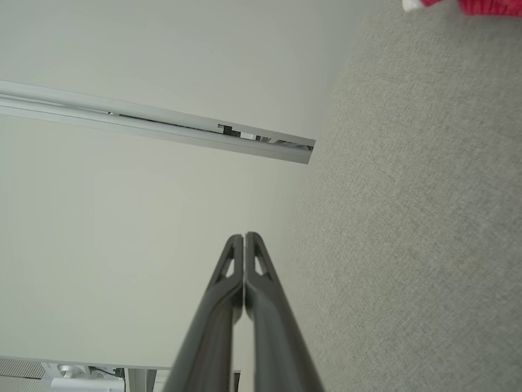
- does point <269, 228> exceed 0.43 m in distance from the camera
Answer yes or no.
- yes
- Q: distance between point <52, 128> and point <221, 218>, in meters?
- 0.466 m
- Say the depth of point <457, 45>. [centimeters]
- 17.2 cm
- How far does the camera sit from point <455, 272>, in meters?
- 0.141 m
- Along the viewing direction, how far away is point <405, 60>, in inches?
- 8.6 in
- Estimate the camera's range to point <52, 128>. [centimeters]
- 60.3 cm
